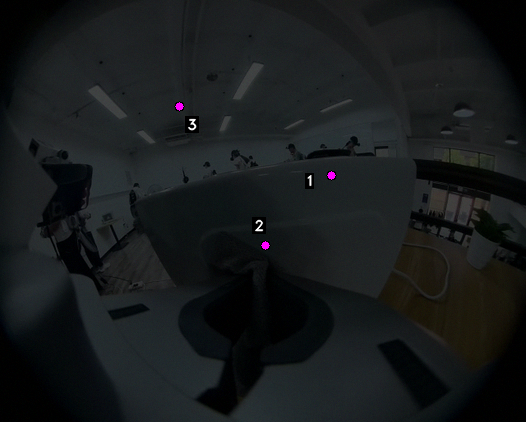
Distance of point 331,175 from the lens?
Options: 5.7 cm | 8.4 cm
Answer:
8.4 cm
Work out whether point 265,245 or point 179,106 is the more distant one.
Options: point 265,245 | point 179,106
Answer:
point 179,106
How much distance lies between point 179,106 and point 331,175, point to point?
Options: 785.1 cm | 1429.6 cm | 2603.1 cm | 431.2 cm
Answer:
431.2 cm
